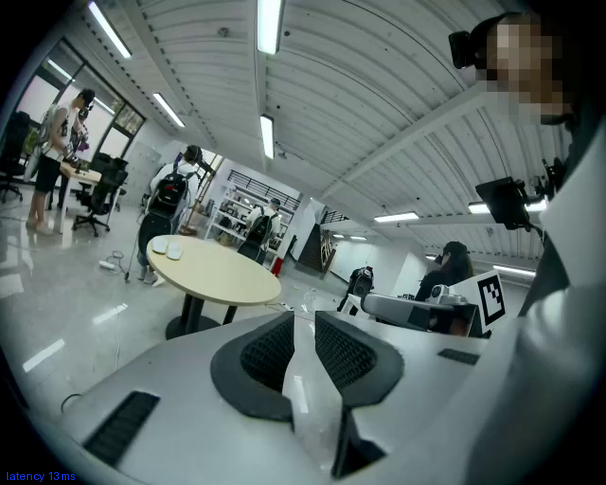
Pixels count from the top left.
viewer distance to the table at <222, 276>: 0.80 m
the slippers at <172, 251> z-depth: 0.68 m
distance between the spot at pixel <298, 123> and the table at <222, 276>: 2.55 m
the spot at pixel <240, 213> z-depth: 3.84 m
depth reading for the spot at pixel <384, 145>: 1.67 m
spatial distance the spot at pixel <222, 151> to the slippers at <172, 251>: 4.70 m
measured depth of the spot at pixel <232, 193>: 3.59 m
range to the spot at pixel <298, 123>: 2.02 m
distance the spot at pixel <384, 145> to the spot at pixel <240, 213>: 3.76 m
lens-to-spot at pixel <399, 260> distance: 4.47 m
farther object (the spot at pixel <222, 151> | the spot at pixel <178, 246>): The spot at pixel <222, 151>
